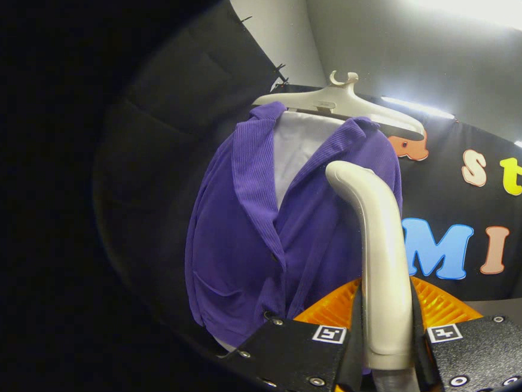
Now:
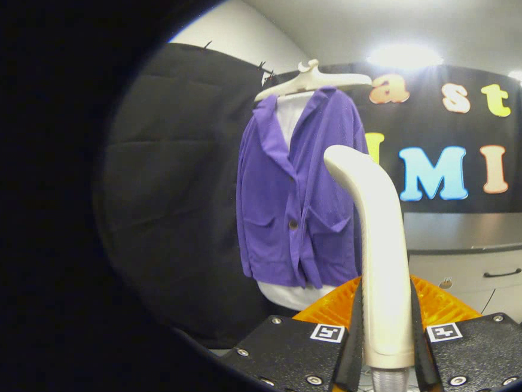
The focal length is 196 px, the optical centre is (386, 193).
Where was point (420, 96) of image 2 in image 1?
[439, 159]
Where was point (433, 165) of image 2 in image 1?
[436, 241]
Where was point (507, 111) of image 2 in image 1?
[519, 190]
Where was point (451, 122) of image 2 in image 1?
[464, 195]
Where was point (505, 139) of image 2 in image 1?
[511, 221]
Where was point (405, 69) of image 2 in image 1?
[431, 121]
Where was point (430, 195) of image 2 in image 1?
[426, 272]
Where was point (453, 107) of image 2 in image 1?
[470, 178]
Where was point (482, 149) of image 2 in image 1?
[488, 230]
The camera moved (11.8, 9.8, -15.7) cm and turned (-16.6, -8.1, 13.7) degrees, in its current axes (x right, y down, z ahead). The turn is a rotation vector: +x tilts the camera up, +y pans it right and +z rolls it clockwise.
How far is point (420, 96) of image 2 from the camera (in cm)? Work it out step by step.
Match in image 1: (439, 159)
Lens distortion: too large to triangulate
Estimated depth ≈ 98.5 cm
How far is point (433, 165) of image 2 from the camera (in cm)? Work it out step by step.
Match in image 1: (436, 241)
Lens distortion: too large to triangulate
Estimated depth ≈ 99.0 cm
